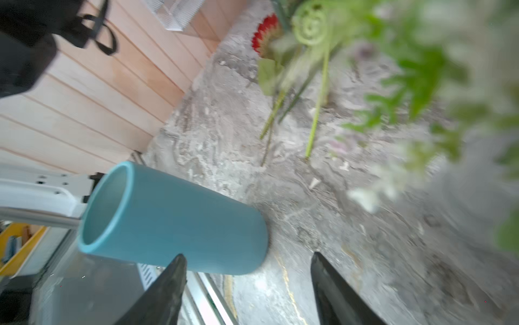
Pushing the red bloom away from the teal vase: left or right, camera view?

Right

A person stands across from the camera looking straight at it. To that person, is the teal vase on the left or right side of the red bloom?

Right

